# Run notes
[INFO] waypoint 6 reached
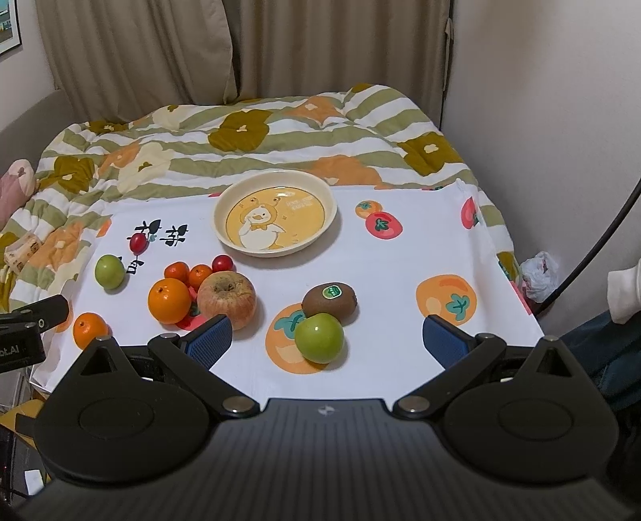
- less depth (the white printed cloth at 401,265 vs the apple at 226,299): the apple
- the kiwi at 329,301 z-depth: 339 millimeters
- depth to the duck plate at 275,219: 481 millimeters
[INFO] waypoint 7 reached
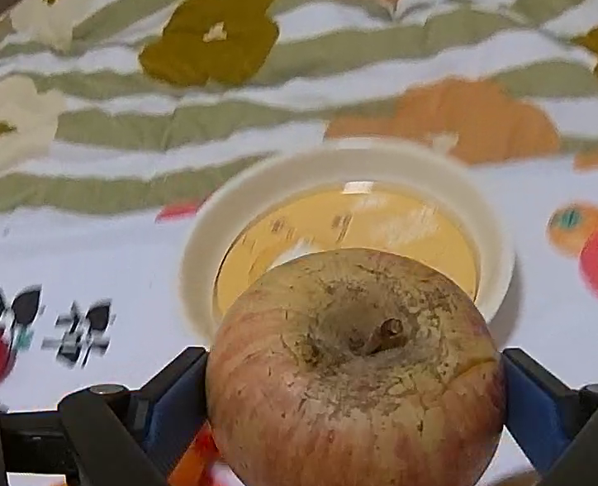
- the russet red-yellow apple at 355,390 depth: 109 millimeters
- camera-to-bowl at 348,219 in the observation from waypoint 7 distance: 409 millimeters
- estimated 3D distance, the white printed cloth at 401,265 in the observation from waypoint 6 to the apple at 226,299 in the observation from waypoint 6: 243 millimeters
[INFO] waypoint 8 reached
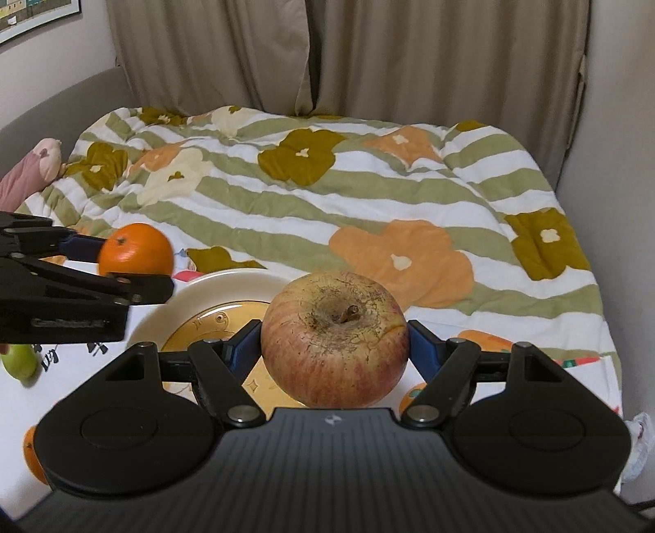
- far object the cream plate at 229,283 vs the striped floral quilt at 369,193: the striped floral quilt
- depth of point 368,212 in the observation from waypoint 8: 669 millimeters
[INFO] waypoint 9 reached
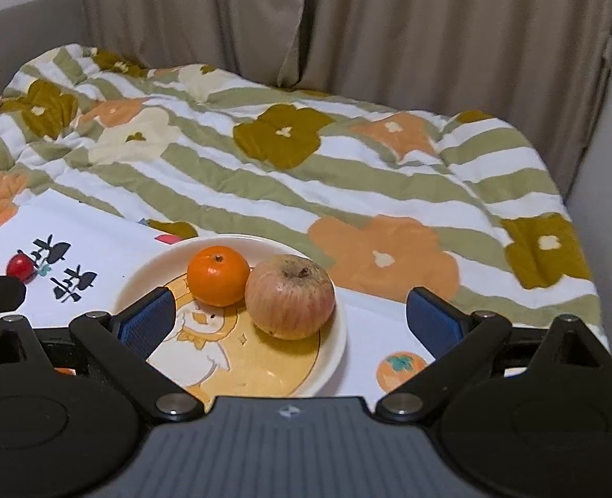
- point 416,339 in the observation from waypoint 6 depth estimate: 340 millimeters
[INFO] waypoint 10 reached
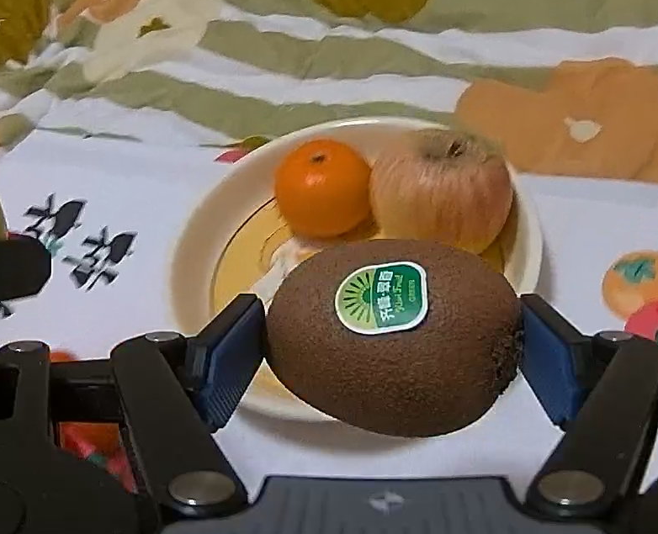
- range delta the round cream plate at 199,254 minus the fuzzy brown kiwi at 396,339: 238 millimeters
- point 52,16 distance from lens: 1092 millimeters
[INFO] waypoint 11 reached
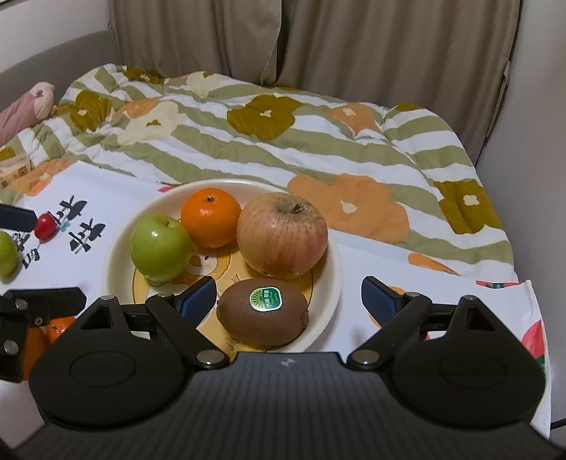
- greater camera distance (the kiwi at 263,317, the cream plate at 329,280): the cream plate
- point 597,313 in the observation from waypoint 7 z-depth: 328 millimeters
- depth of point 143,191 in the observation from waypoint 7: 802 millimeters
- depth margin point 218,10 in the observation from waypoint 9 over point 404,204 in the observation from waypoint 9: 406 millimeters
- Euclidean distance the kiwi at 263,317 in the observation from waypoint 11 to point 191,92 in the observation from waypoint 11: 1192 millimeters
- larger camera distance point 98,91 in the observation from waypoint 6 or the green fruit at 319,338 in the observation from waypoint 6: point 98,91 in the observation from waypoint 6
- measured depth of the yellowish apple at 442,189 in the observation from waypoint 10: 290 millimeters
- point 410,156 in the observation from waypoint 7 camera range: 409 millimeters
